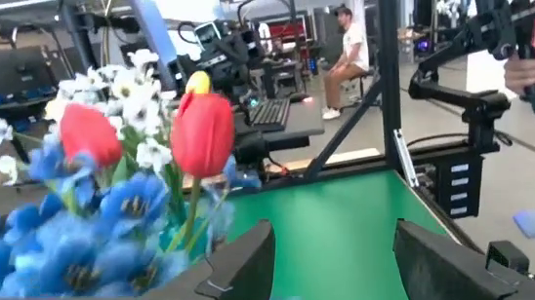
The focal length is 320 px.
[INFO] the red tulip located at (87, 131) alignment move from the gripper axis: 6.3 in to the left and 0.5 in up
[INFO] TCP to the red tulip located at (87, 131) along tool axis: 4.5 in
